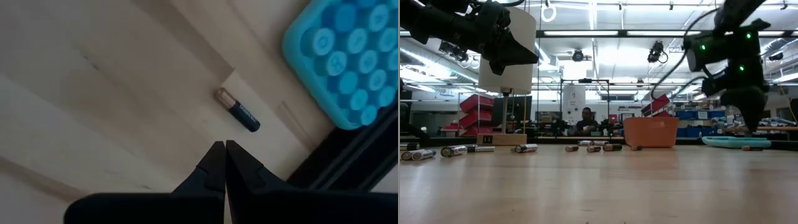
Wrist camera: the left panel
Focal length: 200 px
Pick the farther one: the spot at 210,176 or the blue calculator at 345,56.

the blue calculator at 345,56

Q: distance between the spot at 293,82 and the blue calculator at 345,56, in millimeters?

about 37 mm

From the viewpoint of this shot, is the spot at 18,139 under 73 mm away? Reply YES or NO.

NO

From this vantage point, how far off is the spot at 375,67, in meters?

about 0.139 m

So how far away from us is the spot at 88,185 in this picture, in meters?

about 0.137 m

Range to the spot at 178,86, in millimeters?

about 133 mm

